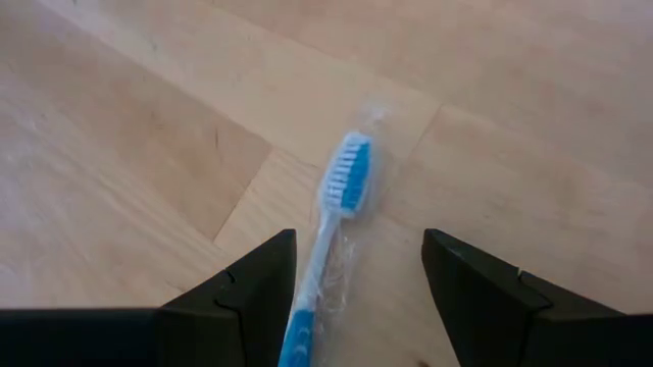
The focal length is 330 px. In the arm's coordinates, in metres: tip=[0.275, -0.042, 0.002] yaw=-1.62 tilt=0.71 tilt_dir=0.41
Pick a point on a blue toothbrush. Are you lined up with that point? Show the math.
Blue toothbrush: at (345, 181)
Going straight down, the gripper lands at: (367, 243)
Offset right in the picture ≈ -0.005 m
Offset up in the picture ≈ 0.022 m
Picture right, in the arm's axes = (cos(yaw), sin(yaw)) = (cos(-1.62), sin(-1.62)) = (-0.049, -0.999)
Picture up, in the arm's axes = (-sin(yaw), cos(yaw)) = (0.999, -0.049)
Move = offset right · picture right + offset up · picture up = -0.005 · (-0.049, -0.999) + 0.022 · (0.999, -0.049) = (0.022, 0.004) m
Target = tip + move = (0.275, -0.042) + (0.022, 0.004) = (0.297, -0.038) m
Distance to move = √(0.022² + 0.004²) = 0.022 m
Lined up (within 0.02 m)? 0.022 ≥ 0.02, so no
